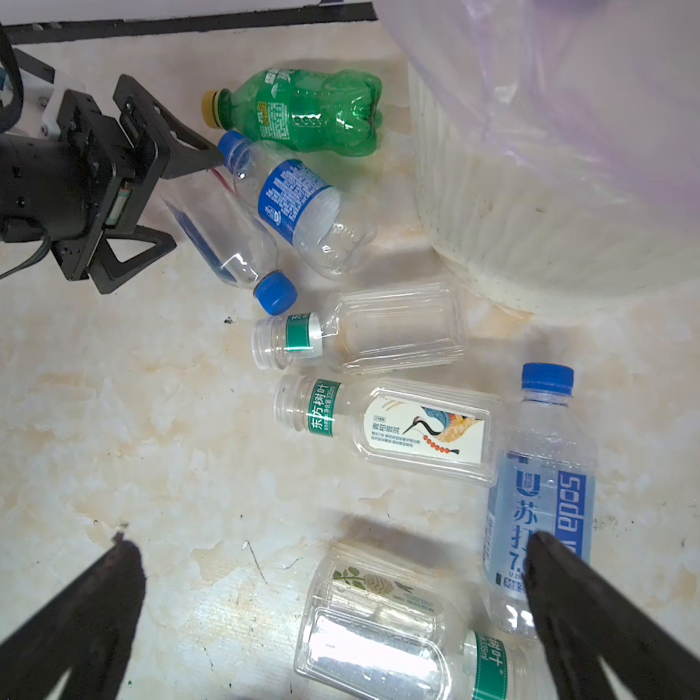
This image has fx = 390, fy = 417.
Input: If a divider were set up midway between the bird label seen at (418, 433) and the blue cap seen at (276, 294), which compartment would the blue cap seen at (276, 294) end up in, from the camera's view: left or right?
A. left
B. right
Output: A. left
Input: To help someone find the blue cap seen at (276, 294), should I tell them to look left of the bird label seen at (418, 433) in the image?
A. yes
B. no
Output: A. yes
Input: In a coordinate system for this image where y increases upward, would the yellow cap seen at (210, 109) get a lower y value than the bird label seen at (418, 433)?
A. no
B. yes
Output: A. no
Input: Suppose the photo is turned upside down. Does the bird label seen at (418, 433) end up nearer the top than the yellow cap seen at (210, 109)?
A. yes
B. no
Output: A. yes
